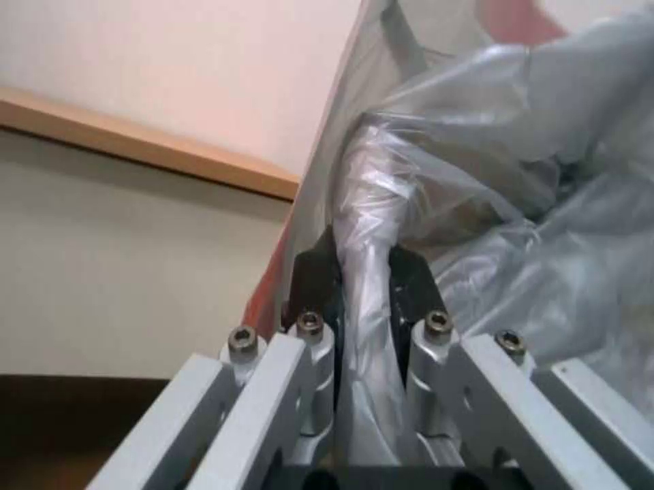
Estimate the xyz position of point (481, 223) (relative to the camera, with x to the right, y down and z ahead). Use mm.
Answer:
(82, -8, 175)

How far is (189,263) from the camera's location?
28.2 centimetres

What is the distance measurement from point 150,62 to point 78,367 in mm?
408

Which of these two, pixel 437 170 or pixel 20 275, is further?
pixel 20 275

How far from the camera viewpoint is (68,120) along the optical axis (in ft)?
0.753

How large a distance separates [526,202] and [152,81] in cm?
56.6

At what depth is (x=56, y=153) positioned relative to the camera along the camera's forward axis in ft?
0.777

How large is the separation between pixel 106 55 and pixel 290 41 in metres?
0.296

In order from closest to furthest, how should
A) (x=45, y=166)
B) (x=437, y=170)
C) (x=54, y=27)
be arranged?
(x=437, y=170), (x=45, y=166), (x=54, y=27)

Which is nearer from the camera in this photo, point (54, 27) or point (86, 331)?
point (86, 331)

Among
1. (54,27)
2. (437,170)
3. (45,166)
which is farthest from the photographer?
(54,27)

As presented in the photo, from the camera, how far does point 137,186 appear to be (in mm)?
257

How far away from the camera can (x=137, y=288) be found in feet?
0.891

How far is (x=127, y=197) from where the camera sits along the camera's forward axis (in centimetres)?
25.7

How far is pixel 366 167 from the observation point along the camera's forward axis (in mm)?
132

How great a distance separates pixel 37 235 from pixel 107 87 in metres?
0.357

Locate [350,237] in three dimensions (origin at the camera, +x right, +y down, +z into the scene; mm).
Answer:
(9, -2, 123)

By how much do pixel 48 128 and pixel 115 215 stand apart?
0.059 metres

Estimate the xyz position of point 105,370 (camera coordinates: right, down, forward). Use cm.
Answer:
(-18.5, 7.9, 27.4)

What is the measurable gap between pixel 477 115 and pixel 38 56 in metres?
0.621

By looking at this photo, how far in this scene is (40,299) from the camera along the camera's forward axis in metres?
0.250

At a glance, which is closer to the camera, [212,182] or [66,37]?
[212,182]

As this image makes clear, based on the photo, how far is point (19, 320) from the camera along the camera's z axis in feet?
0.816
